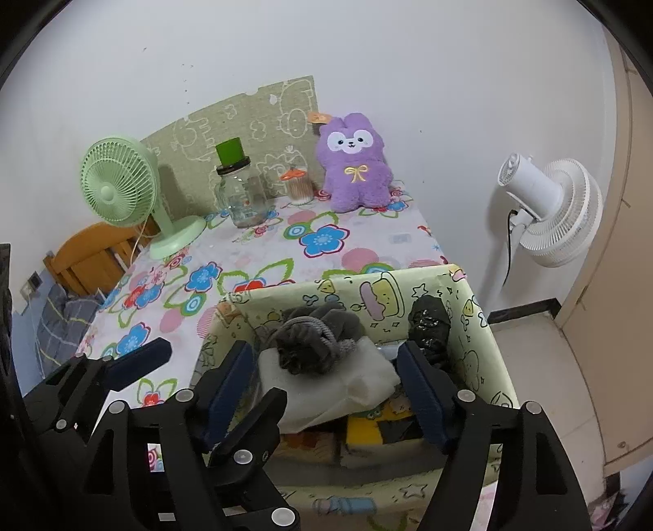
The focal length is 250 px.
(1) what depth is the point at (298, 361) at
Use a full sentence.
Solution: The range from the camera to the point at (298, 361) is 151 mm.
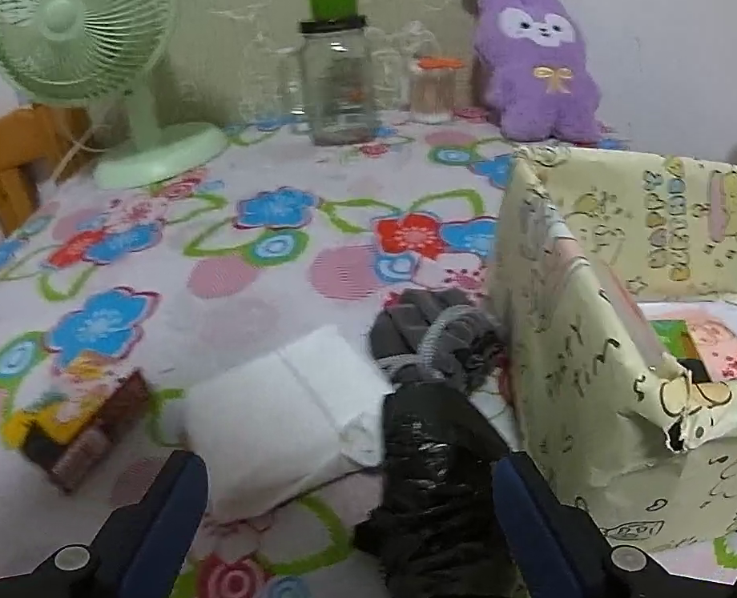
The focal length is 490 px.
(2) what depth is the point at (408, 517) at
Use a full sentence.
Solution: The range from the camera to the point at (408, 517) is 150 mm.
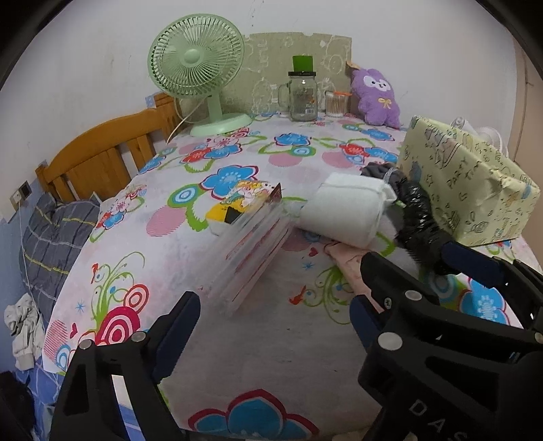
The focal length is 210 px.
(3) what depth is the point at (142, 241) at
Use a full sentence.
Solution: The range from the camera to the point at (142, 241) is 207 mm.
